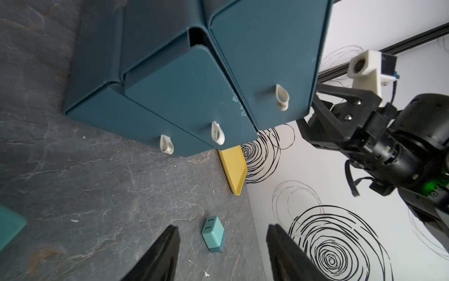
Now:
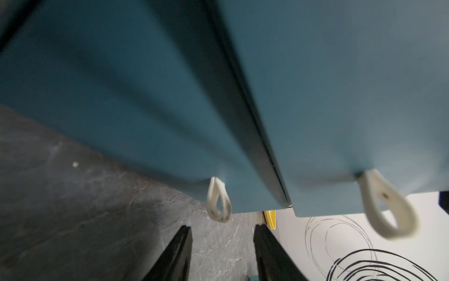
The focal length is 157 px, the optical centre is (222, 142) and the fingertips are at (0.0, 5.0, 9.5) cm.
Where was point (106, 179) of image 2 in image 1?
[99, 145]
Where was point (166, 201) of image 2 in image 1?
[134, 160]
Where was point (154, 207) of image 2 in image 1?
[126, 161]
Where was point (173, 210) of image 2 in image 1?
[139, 165]
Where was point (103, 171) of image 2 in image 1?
[96, 141]
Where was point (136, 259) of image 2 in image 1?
[118, 182]
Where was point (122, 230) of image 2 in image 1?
[109, 168]
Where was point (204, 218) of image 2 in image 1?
[163, 174]
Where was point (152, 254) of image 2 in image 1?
[126, 183]
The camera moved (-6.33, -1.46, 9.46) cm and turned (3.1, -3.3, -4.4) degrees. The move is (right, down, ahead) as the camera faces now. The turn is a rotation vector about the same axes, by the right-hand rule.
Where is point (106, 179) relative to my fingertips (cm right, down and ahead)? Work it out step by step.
In image 1: (99, 145)
Lens distortion: small
With the camera's turn undone = (99, 145) rotated by (-3.1, 3.3, 4.4) degrees = (113, 144)
Parallax in y = 144 − 179 = -35 px
Pixels from centre = 144 − 142 = 2 px
Depth = (focal length × move down − pixels from centre × move ahead) / parallax = (157 × (-1.46) − 2 × 9.46) / (-35) = (-229.22 − 18.92) / (-35) = -248.14 / (-35) = 7.1 cm
Right of the camera = (x − centre x) × depth / focal length = (106 − 222) × 7.1 / 157 = -5.2 cm
Down from the camera = (y − centre y) × depth / focal length = (179 − 142) × 7.1 / 157 = 1.7 cm
Offset = (right, down, depth) − fingertips = (-5.2, 1.7, 7.1) − (0.0, 5.0, 9.5) = (-5.2, -3.3, -2.4) cm
Between the fingers? no
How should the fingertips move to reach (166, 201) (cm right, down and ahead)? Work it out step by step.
In image 1: (134, 160)
Lens distortion: small
With the camera's turn undone = (134, 160) rotated by (-3.1, 3.3, 4.4) degrees = (144, 162)
Parallax in y = 162 − 201 = -39 px
Pixels from centre = 162 − 142 = 20 px
Depth = (focal length × move down − pixels from centre × move ahead) / parallax = (157 × (-1.46) − 20 × 9.46) / (-39) = (-229.22 − 189.2) / (-39) = -418.42 / (-39) = 10.7 cm
Right of the camera ≈ -3.8 cm
Down from the camera ≈ 3.8 cm
Offset = (right, down, depth) − fingertips = (-3.8, 3.8, 10.7) − (0.0, 5.0, 9.5) = (-3.8, -1.2, 1.2) cm
Between the fingers? no
